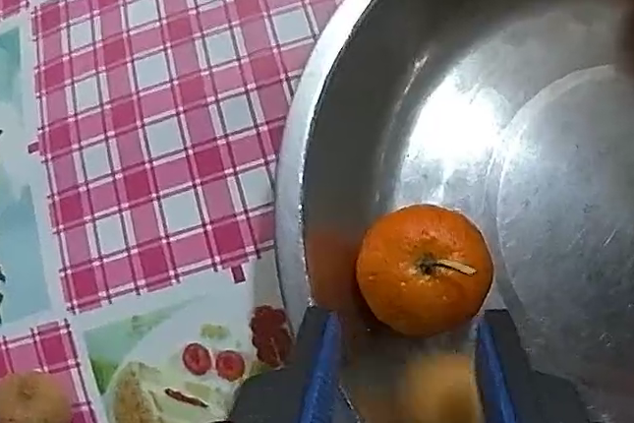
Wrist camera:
With y pointing up, when moving the mouse from the orange located at <424, 271> to the small brown fruit located at <438, 398>, is the vertical offset negative or positive? negative
Pushing a blind up over this picture from the bottom, which disappears first: the orange located at <424, 271> or the small brown fruit located at <438, 398>? the small brown fruit
Suppose the photo fades out column by column, beginning on the left. Is the orange located at <424, 271> gone before the middle of the picture? no
